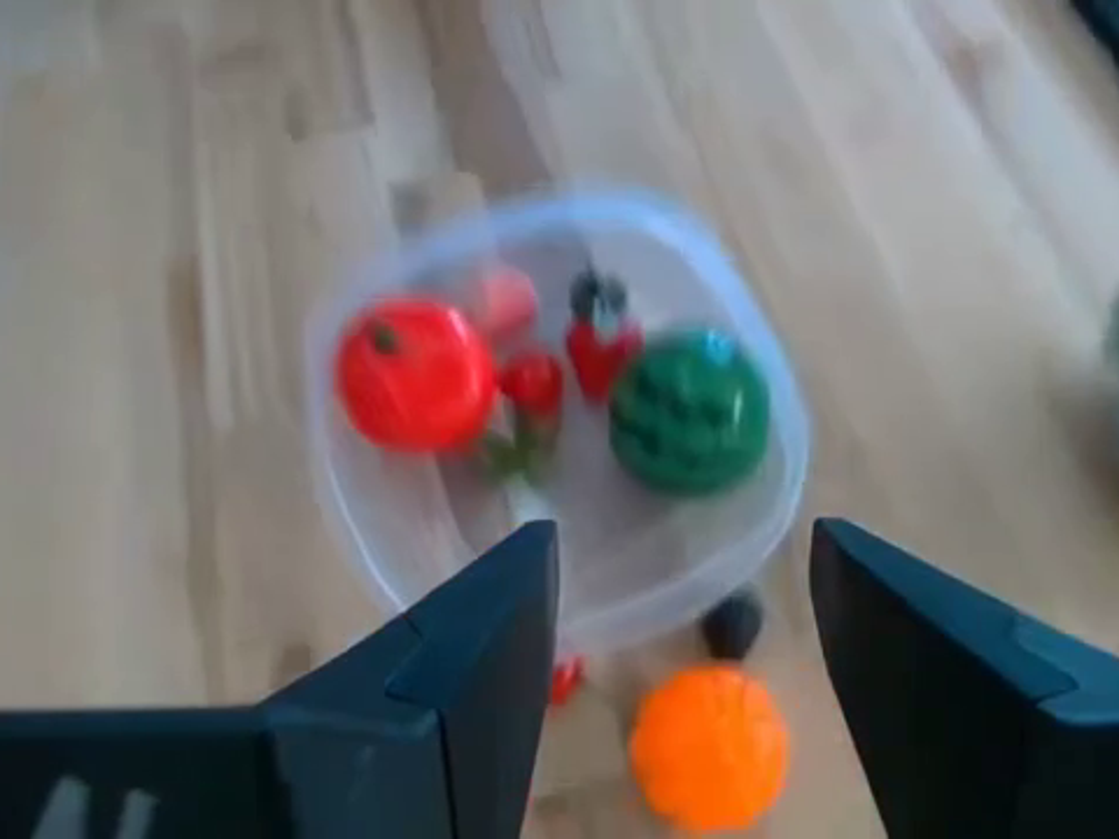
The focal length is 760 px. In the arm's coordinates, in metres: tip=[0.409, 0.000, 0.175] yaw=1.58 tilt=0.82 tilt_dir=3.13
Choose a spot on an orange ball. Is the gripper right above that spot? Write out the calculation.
Orange ball: at (712, 744)
Going straight down, the gripper lands at: (637, 699)
Gap right in the picture ~ 0.023 m
Gap up in the picture ~ -0.017 m
Picture right, in the arm's axes = (cos(yaw), sin(yaw)) = (cos(1.58), sin(1.58)) = (-0.009, 1.000)
Picture up, in the arm's axes = (-sin(yaw), cos(yaw)) = (-1.000, -0.009)
Move = gap right * picture right + gap up * picture up = 0.023 * (-0.009, 1.000) + (-0.017) * (-1.000, -0.009) = (0.017, 0.023) m
Goal = tip + move = (0.409, 0.000) + (0.017, 0.023) = (0.426, 0.023) m
Distance to move = sqrt(0.017**2 + 0.023**2) = 0.029 m
Lined up (within 0.02 m)? 0.029 >= 0.02, so no
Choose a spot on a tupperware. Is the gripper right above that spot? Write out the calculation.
Tupperware: at (761, 548)
Going straight down, the gripper lands at: (637, 699)
Gap right in the picture ~ 0.050 m
Gap up in the picture ~ 0.058 m
Picture right, in the arm's axes = (cos(yaw), sin(yaw)) = (cos(1.58), sin(1.58)) = (-0.009, 1.000)
Picture up, in the arm's axes = (-sin(yaw), cos(yaw)) = (-1.000, -0.009)
Move = gap right * picture right + gap up * picture up = 0.050 * (-0.009, 1.000) + 0.058 * (-1.000, -0.009) = (-0.058, 0.049) m
Goal = tip + move = (0.409, 0.000) + (-0.058, 0.049) = (0.351, 0.049) m
Distance to move = sqrt((-0.058)**2 + 0.049**2) = 0.076 m
Lined up (within 0.02 m)? 0.076 >= 0.02, so no
